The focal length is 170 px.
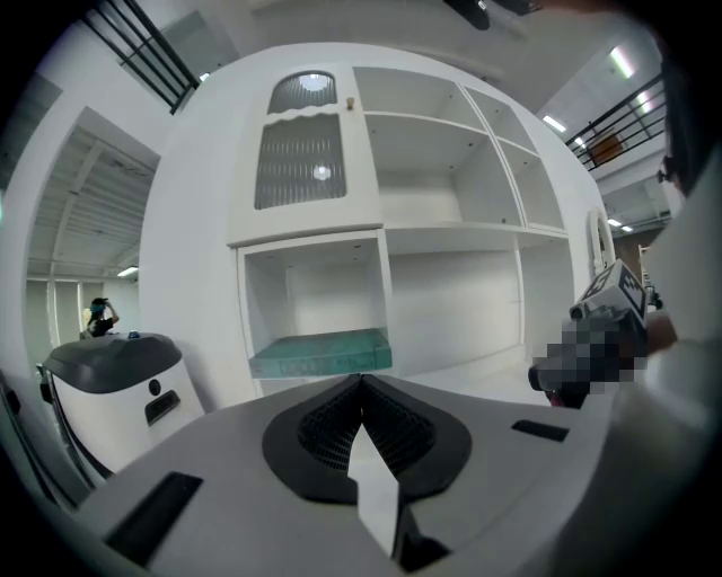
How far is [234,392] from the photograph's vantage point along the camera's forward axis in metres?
0.560

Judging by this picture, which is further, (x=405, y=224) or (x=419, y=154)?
(x=419, y=154)

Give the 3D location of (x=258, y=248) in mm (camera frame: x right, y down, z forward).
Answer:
(-189, -76, 284)

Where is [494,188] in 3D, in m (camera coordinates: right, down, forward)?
(0.407, -0.305, 0.393)

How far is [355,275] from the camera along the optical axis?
1.828ft

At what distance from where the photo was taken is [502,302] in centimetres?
60.2

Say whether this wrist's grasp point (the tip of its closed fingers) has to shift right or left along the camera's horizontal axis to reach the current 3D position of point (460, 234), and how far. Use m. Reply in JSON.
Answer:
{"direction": "right", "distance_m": 0.235}

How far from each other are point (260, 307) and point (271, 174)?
10.91 inches

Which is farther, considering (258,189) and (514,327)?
(514,327)

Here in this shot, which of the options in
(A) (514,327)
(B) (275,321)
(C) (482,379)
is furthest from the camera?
(A) (514,327)

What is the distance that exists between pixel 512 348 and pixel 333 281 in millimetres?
806

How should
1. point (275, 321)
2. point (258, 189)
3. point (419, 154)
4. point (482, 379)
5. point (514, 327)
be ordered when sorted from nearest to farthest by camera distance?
point (258, 189) < point (275, 321) < point (419, 154) < point (482, 379) < point (514, 327)

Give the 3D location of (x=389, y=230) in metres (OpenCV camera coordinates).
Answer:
(0.055, -0.112, 0.311)

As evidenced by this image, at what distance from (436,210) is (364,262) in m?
0.335

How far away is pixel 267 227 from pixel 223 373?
0.688m

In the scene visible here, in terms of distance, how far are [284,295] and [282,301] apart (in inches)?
0.90

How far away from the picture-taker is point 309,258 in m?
0.400

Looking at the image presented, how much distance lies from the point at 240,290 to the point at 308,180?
244 mm

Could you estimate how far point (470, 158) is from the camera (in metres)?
0.439

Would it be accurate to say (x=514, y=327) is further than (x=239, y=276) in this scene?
Yes

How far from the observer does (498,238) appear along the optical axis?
1.329ft

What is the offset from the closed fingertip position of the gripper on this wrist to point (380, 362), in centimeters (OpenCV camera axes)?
(2.6, 7.0, 16.1)

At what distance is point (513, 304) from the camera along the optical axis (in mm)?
605

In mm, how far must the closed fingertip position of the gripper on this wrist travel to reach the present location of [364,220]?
248

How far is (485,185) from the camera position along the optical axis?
1.387 feet

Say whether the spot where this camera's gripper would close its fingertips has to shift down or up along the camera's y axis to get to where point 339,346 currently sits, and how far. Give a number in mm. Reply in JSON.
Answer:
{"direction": "down", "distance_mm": 56}

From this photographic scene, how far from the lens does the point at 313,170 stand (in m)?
0.287
